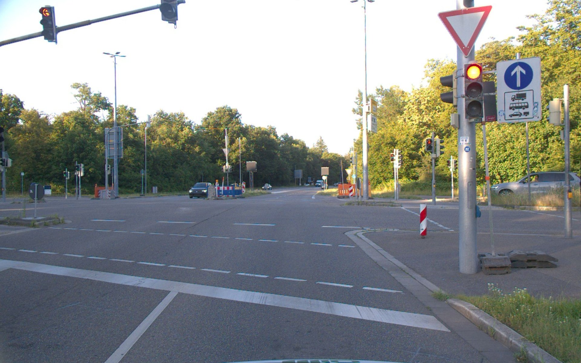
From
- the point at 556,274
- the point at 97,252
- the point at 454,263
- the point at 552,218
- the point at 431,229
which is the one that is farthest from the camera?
the point at 552,218

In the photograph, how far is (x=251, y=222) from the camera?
54.1 feet

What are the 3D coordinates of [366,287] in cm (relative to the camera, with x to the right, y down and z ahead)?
(100, 146, 685)

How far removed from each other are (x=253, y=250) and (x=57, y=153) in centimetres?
6495

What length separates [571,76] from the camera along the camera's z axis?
4886cm

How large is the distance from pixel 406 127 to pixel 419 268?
191ft

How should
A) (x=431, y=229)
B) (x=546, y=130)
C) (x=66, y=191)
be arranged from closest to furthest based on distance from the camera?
1. (x=431, y=229)
2. (x=546, y=130)
3. (x=66, y=191)

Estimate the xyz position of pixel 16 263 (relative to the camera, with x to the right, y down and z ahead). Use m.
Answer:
(-5.03, 1.45, 8.82)

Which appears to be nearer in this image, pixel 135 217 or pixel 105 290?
pixel 105 290

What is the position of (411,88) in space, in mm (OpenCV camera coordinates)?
(16267, -12008, 68575)

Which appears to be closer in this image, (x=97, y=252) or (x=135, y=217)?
(x=97, y=252)

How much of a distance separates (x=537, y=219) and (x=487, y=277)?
9849 millimetres

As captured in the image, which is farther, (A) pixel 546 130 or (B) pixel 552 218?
(A) pixel 546 130

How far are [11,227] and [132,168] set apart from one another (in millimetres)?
66042

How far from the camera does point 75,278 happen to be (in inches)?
296

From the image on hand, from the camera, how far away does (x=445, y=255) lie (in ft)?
30.9

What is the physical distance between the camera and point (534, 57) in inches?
290

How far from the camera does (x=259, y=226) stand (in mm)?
15410

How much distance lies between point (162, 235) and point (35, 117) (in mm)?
63682

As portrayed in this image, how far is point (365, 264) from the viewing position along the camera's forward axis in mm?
8716

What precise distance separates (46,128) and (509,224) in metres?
69.7

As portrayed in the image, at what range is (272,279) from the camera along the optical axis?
7.41 m

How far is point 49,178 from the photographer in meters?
66.9
